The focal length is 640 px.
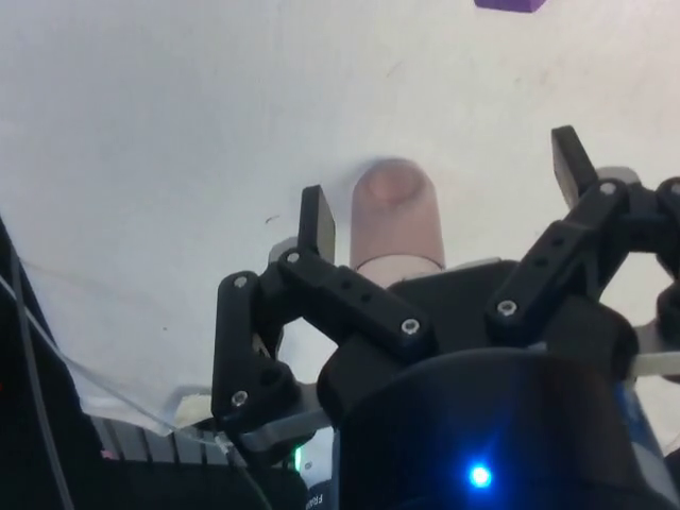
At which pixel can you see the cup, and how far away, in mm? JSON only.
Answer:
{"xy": [395, 218], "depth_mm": 442}

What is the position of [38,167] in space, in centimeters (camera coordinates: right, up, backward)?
(-23.1, 7.6, -49.7)

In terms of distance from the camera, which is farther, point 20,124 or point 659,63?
point 20,124

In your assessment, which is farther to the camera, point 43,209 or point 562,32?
point 43,209

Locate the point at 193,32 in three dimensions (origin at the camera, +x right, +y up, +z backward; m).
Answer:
(-0.092, 0.145, -0.404)

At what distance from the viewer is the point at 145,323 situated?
669mm

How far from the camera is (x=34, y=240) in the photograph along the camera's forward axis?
0.567m

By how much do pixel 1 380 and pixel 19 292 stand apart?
455 millimetres

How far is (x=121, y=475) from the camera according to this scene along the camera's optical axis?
0.976m

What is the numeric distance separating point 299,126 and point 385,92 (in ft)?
0.219

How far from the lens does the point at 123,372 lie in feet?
2.464

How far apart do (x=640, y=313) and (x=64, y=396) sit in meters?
0.678

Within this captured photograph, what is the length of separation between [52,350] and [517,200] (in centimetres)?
52.3

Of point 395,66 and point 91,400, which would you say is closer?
point 395,66

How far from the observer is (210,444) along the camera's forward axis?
0.895 m

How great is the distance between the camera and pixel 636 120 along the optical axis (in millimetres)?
452

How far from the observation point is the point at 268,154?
0.482 meters

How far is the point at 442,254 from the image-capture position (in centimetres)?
43.5
